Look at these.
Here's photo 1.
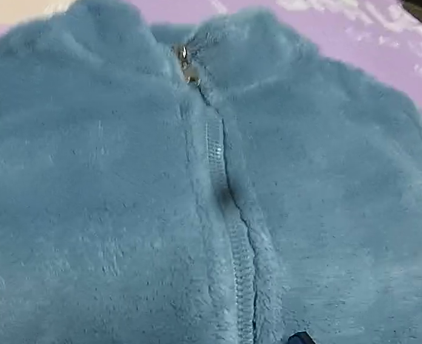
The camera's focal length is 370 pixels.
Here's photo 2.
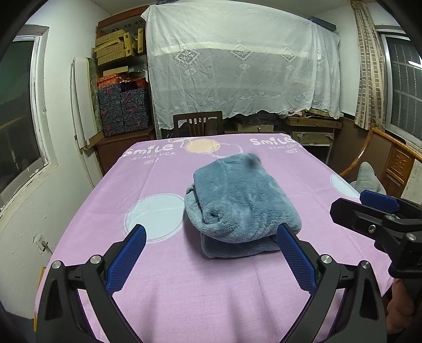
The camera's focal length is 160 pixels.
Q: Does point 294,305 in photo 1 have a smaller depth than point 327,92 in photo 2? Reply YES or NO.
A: YES
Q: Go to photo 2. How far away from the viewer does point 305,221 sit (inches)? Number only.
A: 12.4
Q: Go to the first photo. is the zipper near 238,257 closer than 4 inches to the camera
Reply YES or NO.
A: NO
